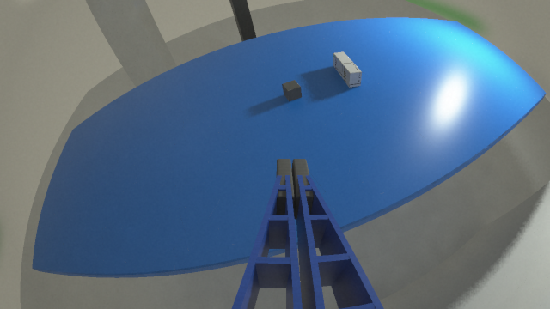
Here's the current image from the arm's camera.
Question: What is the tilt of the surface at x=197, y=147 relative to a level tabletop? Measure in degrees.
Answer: roughly 0°

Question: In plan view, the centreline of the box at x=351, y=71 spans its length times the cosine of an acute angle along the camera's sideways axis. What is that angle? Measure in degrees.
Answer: roughly 82°

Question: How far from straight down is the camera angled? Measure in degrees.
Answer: roughly 37°

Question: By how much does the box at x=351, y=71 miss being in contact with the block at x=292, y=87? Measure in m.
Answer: roughly 0.085 m

